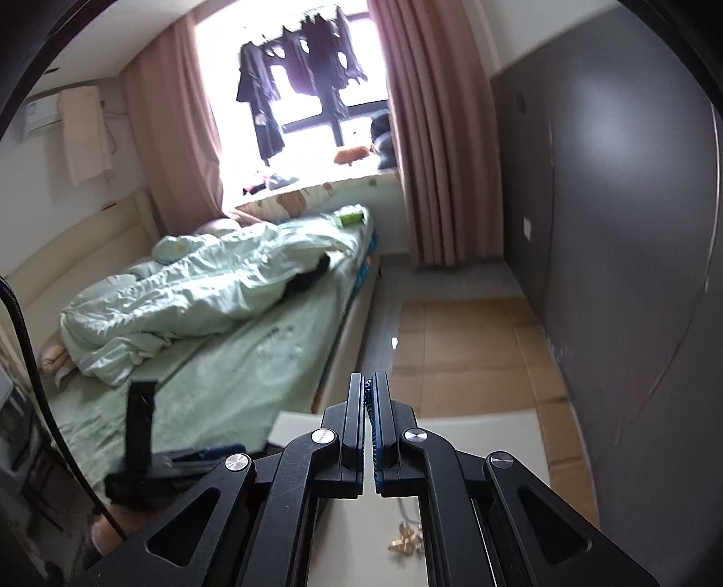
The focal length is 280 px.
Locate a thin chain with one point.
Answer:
(407, 538)

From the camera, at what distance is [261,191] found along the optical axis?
2.054m

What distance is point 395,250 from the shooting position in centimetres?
179.5

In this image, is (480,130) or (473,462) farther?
(480,130)

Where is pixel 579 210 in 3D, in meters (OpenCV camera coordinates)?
(0.664, -0.310, 0.632)

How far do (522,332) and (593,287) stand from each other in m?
0.514

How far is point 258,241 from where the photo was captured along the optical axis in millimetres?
1203

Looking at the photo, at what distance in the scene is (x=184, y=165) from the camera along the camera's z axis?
4.878 ft

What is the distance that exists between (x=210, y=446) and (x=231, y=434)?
49mm

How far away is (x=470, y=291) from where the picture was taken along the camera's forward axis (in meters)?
1.452

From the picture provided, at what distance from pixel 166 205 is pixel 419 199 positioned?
1.939 metres

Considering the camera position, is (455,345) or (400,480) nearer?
(400,480)

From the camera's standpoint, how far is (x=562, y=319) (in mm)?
856

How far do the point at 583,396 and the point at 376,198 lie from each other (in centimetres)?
149.5

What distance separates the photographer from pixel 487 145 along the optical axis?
1230 mm

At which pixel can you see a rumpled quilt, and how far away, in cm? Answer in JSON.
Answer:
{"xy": [190, 298], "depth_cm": 76.0}

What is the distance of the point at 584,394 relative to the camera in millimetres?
655

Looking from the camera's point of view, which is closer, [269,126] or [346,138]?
[269,126]

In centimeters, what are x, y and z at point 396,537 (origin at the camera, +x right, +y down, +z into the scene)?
(3.8, 28.0, 25.8)
